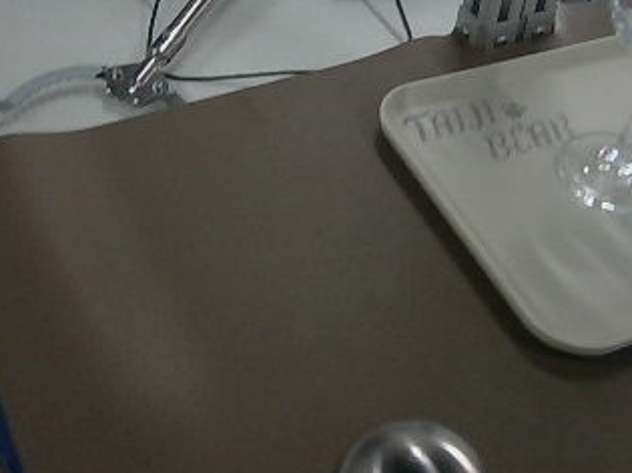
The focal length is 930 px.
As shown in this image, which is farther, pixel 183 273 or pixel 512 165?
pixel 512 165

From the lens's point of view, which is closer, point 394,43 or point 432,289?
point 432,289

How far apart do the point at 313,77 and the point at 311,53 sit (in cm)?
11.9

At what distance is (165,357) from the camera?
437 mm

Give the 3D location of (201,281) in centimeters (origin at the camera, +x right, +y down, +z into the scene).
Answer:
(-5.6, 2.2, 46.4)

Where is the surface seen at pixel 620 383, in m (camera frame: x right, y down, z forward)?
(0.145, 0.070, 0.445)

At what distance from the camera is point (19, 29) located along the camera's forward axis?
683 mm

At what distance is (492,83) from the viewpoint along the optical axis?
56.6 centimetres

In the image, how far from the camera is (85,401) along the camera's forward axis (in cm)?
42.1

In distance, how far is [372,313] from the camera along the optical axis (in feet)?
1.506

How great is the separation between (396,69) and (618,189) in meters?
0.153

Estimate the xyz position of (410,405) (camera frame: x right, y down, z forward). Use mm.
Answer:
(43, 77, 430)

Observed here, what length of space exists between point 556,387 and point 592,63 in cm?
24.0

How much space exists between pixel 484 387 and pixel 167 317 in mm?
153

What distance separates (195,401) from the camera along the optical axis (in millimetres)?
423

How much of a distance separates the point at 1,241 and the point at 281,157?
0.153 m

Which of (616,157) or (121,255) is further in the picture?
(616,157)

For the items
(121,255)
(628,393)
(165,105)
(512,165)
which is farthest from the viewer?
(165,105)

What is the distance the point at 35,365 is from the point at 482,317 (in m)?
0.211

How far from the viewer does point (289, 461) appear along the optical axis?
409 mm

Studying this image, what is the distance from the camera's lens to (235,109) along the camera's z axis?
1.776 ft

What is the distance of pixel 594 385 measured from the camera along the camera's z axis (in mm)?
443

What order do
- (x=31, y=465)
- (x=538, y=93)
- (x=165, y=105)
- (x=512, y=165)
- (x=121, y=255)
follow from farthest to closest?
(x=165, y=105)
(x=538, y=93)
(x=512, y=165)
(x=121, y=255)
(x=31, y=465)
